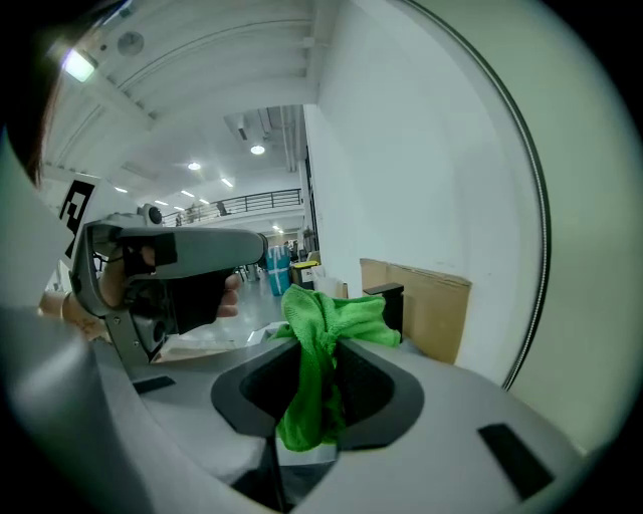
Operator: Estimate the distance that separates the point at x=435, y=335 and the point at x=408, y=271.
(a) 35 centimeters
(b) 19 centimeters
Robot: b
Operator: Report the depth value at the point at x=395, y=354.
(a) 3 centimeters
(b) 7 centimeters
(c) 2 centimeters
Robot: b
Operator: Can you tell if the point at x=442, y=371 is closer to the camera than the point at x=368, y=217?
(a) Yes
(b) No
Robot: a
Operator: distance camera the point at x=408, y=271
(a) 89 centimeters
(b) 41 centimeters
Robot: b
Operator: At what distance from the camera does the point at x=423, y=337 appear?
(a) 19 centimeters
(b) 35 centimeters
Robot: b
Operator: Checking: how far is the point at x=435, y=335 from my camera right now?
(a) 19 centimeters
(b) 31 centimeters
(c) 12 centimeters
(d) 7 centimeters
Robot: b
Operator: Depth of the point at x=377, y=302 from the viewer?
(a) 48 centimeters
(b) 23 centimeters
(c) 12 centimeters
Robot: c
